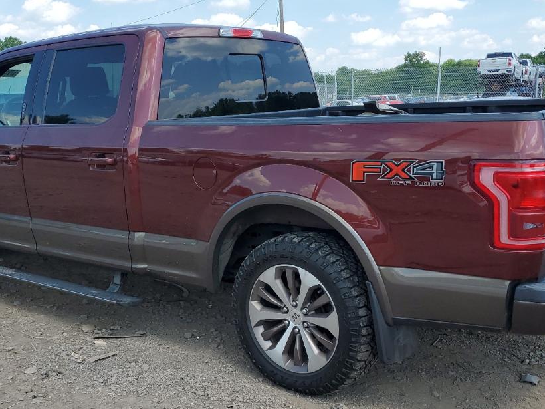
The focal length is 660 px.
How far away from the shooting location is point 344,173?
3.16 metres

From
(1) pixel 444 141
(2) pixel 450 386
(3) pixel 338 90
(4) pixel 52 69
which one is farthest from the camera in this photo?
(3) pixel 338 90

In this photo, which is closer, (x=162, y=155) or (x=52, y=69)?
(x=162, y=155)

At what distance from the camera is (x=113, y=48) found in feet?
13.8

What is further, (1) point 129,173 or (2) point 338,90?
(2) point 338,90

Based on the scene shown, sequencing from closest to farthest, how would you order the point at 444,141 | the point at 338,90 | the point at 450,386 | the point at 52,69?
the point at 444,141, the point at 450,386, the point at 52,69, the point at 338,90

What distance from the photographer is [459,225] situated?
2.84 m

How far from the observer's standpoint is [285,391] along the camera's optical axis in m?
3.53

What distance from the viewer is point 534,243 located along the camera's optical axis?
2.74m

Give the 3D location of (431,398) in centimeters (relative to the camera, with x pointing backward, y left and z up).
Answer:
(-347, -84, -102)

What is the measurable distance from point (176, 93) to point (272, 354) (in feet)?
5.68

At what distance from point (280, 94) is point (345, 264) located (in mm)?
2033

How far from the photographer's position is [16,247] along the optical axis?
4937 millimetres

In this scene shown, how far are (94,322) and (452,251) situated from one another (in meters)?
2.77

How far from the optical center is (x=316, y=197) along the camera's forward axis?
325 cm

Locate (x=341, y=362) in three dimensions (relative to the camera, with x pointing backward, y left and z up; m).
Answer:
(-3.25, -0.34, -0.78)

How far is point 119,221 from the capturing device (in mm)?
4123

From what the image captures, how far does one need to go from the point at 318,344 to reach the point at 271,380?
1.23 ft

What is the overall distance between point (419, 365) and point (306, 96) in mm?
2312

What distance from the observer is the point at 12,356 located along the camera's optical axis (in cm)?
404

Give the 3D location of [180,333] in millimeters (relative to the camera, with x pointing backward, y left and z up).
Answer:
(-4397, 620, -868)

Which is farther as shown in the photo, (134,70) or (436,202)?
(134,70)

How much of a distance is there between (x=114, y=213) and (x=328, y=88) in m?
18.9
